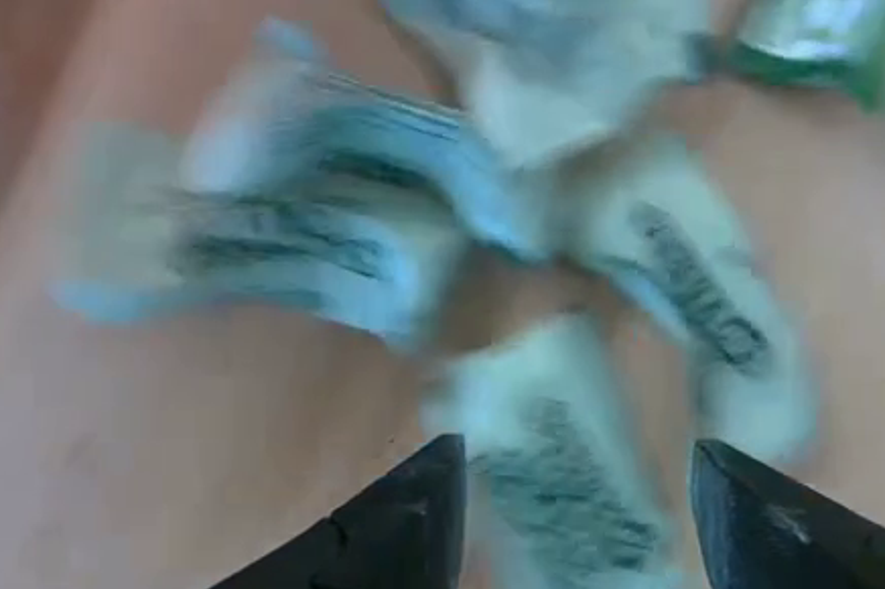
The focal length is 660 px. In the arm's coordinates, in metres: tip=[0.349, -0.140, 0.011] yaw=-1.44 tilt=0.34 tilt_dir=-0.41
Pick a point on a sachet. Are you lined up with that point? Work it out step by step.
Sachet: pixel (565, 494)
Going straight down, the gripper lands at: (582, 469)
Gap right in the picture ≈ -0.003 m
Gap up in the picture ≈ -0.004 m
Picture right, in the arm's axes = (cos(yaw), sin(yaw)) = (cos(-1.44), sin(-1.44)) = (0.130, -0.991)
Picture up, in the arm's axes = (-sin(yaw), cos(yaw)) = (0.991, 0.130)
Move = gap right · picture right + gap up · picture up = -0.003 · (0.130, -0.991) + (-0.004) · (0.991, 0.130) = (-0.004, 0.002) m
Target = tip + move = (0.349, -0.140) + (-0.004, 0.002) = (0.345, -0.138) m
Distance to move = √((-0.004)² + 0.002²) = 0.004 m
Lined up (within 0.02 m)? 0.004 < 0.02, so yes
